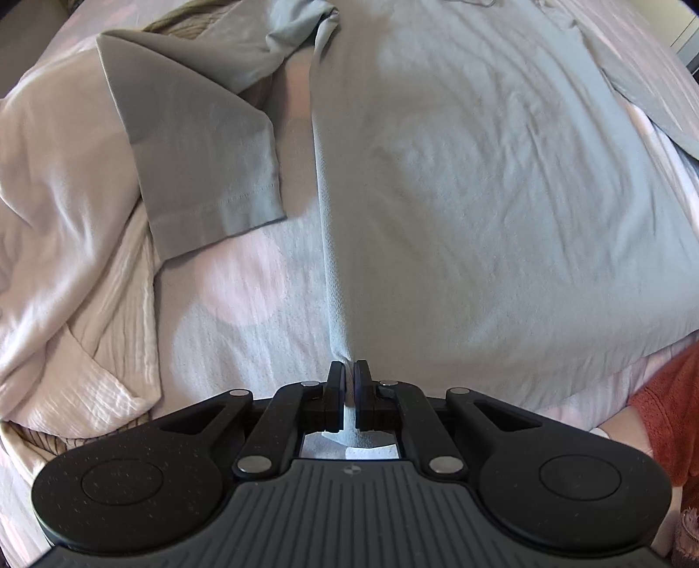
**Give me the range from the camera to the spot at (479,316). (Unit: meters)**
0.217 m

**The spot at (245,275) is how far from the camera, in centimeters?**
22.0 cm

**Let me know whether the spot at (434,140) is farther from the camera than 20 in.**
No

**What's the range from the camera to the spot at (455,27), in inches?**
10.8 in

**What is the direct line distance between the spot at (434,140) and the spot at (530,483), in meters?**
0.252 m

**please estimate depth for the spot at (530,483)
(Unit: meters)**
0.050 m

